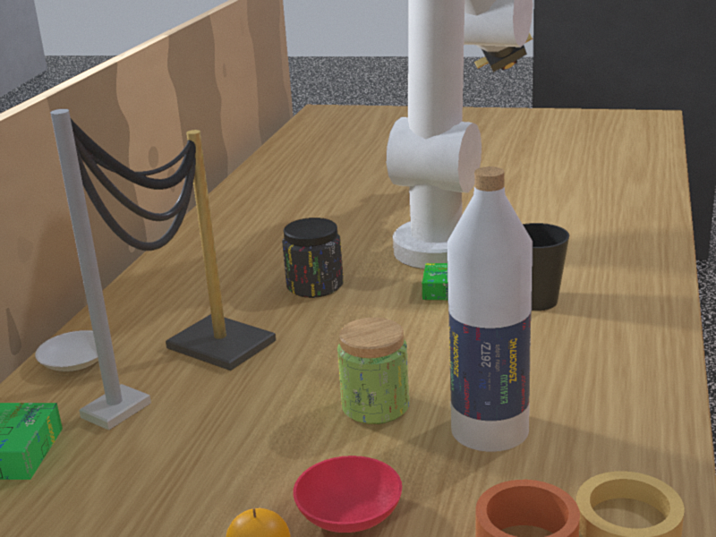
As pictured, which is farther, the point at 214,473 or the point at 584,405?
the point at 584,405

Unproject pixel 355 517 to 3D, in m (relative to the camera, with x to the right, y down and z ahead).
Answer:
(-0.002, 0.251, 0.998)

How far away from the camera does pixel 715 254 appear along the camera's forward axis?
3.007 m

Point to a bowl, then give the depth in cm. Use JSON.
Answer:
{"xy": [68, 351], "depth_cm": 135.0}

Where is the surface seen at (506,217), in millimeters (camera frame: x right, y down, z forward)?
(150, -52, 1001)

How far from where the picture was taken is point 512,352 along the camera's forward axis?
1045 mm

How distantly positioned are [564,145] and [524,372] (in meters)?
1.061

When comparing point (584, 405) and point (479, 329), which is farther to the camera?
point (584, 405)

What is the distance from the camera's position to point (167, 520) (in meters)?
1.018

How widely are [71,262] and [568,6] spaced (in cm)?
176.5

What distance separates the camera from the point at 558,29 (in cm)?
279.2

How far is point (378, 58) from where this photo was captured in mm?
5610

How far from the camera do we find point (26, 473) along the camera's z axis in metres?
1.090

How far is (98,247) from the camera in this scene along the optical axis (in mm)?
1595

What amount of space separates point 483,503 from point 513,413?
0.162 meters

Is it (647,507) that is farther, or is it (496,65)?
(496,65)

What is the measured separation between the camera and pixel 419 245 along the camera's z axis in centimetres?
152.9

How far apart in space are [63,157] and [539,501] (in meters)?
0.611
